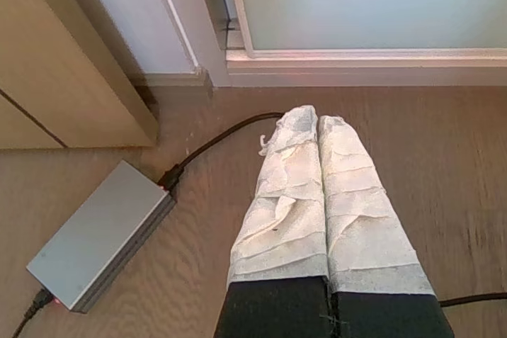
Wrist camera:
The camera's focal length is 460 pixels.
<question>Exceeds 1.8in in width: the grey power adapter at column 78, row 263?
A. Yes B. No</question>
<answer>A</answer>
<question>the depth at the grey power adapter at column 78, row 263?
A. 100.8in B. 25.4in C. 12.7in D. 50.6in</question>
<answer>B</answer>
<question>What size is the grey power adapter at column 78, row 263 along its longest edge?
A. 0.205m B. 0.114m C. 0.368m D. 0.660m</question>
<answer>A</answer>
